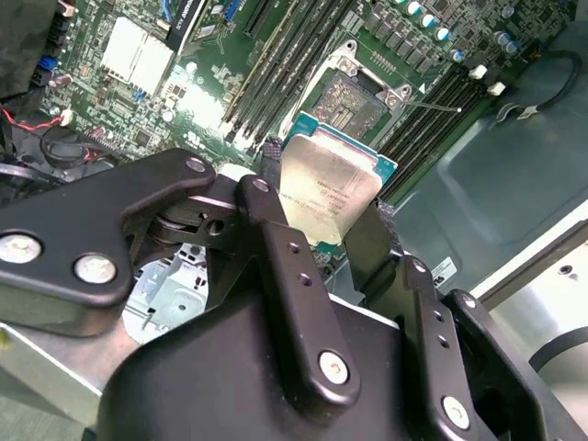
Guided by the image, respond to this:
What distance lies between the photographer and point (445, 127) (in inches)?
11.73

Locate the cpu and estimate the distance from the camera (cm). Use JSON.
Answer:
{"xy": [326, 188], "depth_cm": 14.3}

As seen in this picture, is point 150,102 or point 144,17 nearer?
point 144,17

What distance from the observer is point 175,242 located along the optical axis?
0.101 meters

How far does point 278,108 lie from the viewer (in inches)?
11.63

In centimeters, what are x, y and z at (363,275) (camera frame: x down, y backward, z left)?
(2.1, -13.5, -2.6)

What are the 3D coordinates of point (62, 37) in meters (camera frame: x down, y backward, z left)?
(-0.139, -0.275, 0.176)

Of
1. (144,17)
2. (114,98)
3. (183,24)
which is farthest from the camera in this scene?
(114,98)

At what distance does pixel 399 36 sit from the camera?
0.264m

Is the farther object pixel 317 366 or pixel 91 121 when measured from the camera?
pixel 91 121

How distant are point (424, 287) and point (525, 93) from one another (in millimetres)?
230

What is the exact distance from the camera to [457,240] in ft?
0.807

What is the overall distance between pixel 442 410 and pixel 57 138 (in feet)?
1.186

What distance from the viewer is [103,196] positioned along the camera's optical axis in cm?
7.8

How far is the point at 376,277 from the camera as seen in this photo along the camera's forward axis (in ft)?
0.424

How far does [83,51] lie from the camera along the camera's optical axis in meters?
0.284

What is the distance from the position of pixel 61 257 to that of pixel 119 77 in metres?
0.275

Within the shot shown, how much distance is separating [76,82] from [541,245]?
0.346 metres
